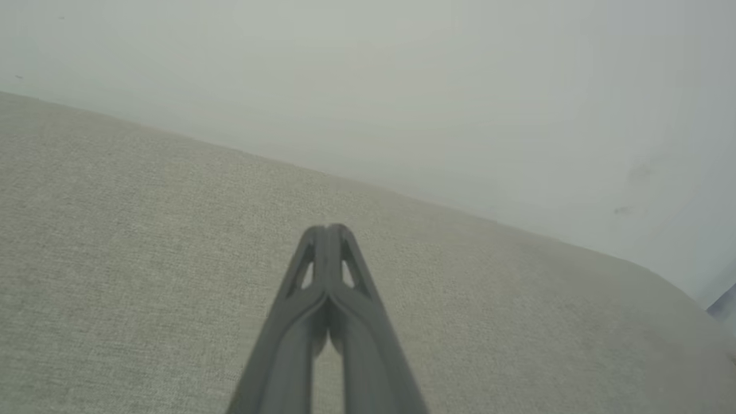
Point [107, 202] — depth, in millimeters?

Approx. 280 millimeters.

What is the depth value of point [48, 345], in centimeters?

Approx. 18.1 centimeters.

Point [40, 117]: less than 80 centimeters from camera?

Yes.

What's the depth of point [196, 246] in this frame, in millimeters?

Approx. 277 millimeters.

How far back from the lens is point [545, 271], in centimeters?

Approx. 46.8 centimeters.

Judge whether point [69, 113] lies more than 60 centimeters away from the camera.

No.

